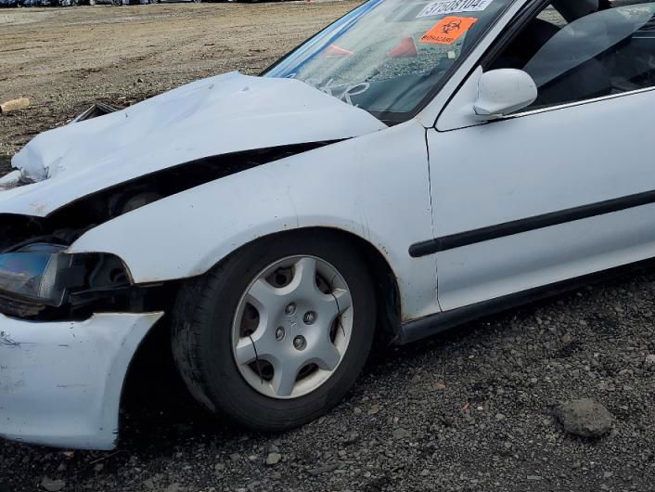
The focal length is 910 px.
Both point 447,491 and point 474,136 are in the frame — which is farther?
point 474,136

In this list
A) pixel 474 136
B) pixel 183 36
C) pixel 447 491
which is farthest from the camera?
pixel 183 36

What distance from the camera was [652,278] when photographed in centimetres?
403

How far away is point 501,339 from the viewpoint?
3590 millimetres

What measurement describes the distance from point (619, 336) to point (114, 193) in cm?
197

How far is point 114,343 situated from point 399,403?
1.02m

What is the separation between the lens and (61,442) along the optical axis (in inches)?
111

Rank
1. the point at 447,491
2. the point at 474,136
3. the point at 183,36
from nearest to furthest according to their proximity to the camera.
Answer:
the point at 447,491
the point at 474,136
the point at 183,36

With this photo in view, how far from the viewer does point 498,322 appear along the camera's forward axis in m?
3.74

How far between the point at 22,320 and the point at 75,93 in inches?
380

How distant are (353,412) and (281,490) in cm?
48

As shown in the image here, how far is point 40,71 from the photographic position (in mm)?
15457

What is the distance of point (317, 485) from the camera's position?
278cm

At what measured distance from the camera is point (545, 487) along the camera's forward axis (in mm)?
2638

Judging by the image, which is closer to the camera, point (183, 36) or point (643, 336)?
point (643, 336)

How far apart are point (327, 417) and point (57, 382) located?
2.93 feet

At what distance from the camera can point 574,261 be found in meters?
3.45

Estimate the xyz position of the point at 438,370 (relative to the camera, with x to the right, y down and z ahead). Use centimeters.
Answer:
(42, 47, 341)

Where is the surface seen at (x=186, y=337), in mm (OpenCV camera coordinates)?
(-414, 270, 2792)

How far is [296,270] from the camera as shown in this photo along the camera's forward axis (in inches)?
115

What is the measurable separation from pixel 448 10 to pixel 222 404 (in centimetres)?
182

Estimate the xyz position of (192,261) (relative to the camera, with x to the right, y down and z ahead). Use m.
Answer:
(-0.39, 0.04, 2.74)

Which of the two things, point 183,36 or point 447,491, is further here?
point 183,36
